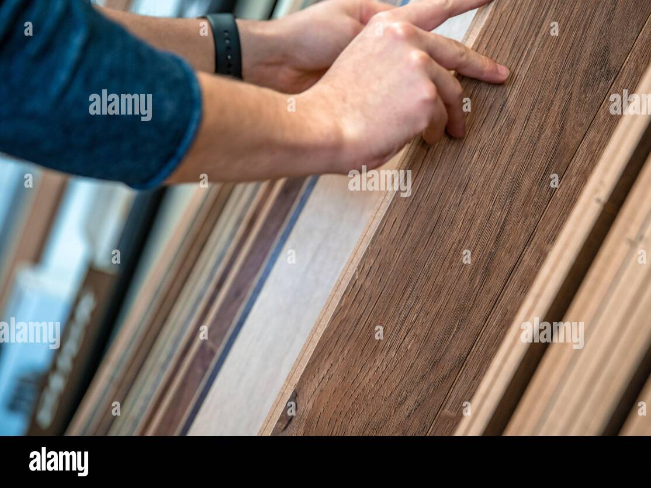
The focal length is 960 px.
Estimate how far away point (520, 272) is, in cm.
74.2
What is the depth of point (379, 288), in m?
0.722
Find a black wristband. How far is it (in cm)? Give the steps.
Pixel: (225, 44)
Edge pixels: (219, 13), (235, 78)
Apparent size = √((235 − 219)² + (78 − 13)²) = 67 px
True size ≈ 6.0 cm
Distance from the camera = focal length × true size ÷ apparent size = 960 × 6.0 ÷ 67 = 86.0 cm
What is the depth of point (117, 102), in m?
0.585
